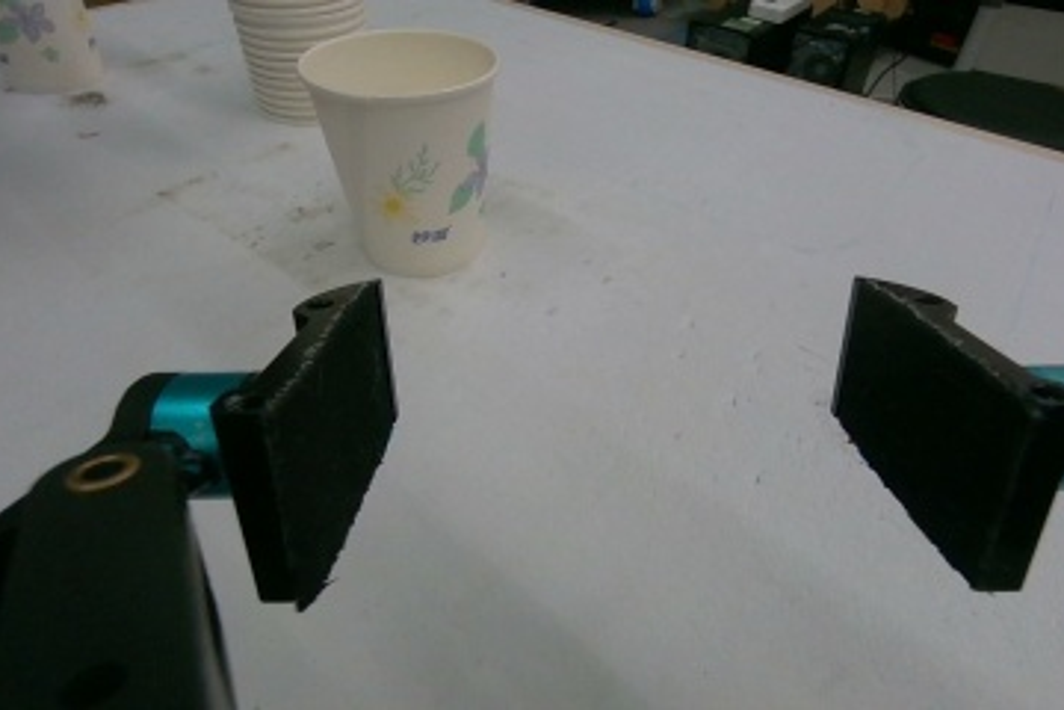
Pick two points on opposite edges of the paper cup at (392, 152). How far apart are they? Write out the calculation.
Actual span ≈ 5.7 cm
Endpoints: (332, 152), (486, 152)
Apparent span = 486 − 332 = 154 px
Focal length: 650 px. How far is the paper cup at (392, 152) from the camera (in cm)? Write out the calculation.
Depth = focal length × actual span ÷ apparent span = 650 × 5.7 ÷ 154 = 24.1 cm
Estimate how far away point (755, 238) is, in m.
0.305
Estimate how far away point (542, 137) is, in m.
0.376
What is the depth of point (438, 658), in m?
0.159
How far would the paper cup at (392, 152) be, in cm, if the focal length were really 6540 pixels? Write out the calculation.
Depth = focal length × actual span ÷ apparent span = 6540 × 5.7 ÷ 154 = 242.1 cm
